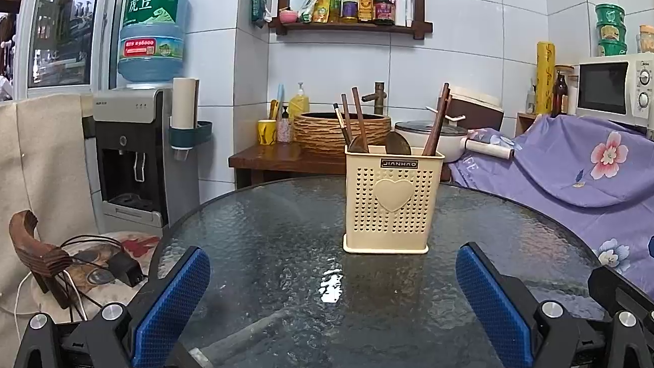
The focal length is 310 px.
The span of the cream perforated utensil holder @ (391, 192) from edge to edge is 0.130 m.
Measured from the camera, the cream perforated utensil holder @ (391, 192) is 0.431 m away.
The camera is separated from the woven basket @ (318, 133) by 1.083 m.
